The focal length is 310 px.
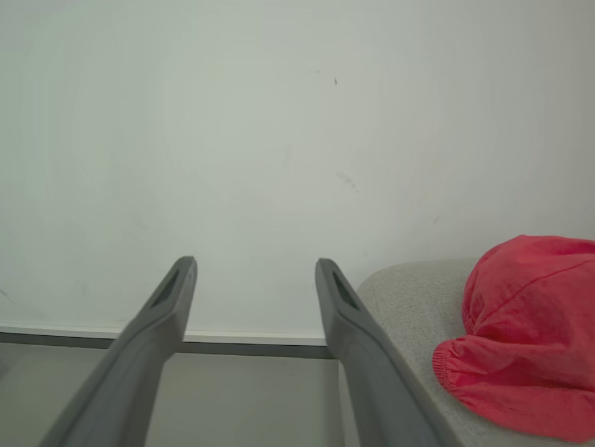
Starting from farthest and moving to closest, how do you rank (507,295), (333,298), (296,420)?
(296,420)
(507,295)
(333,298)

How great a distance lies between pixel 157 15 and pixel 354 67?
0.320m

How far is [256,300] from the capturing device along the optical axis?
66.3 centimetres

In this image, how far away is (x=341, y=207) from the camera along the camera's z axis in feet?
1.892

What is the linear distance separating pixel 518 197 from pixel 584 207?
113 mm

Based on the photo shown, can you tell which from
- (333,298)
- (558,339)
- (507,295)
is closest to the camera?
(333,298)

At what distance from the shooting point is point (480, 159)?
53.8 cm

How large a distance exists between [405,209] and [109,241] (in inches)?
24.18

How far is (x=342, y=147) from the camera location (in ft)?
1.763

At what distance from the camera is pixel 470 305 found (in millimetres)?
287

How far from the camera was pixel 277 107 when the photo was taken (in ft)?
1.689

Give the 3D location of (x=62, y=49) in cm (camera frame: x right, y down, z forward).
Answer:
(-40.6, -30.4, 48.4)

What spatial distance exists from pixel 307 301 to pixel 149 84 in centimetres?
51.9

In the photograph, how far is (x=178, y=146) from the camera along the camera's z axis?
0.540m

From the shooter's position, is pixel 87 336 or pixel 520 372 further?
pixel 87 336

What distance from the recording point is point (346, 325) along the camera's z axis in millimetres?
79

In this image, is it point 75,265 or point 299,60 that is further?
point 75,265

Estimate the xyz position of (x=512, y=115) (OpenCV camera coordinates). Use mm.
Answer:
(328, -165, 511)

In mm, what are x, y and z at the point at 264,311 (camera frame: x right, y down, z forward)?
(-80, 201, 673)

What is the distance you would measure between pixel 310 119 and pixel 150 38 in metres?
0.290

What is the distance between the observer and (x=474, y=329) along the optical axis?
10.54 inches

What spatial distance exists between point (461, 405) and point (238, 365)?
1.845 ft

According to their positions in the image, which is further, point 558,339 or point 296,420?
point 296,420
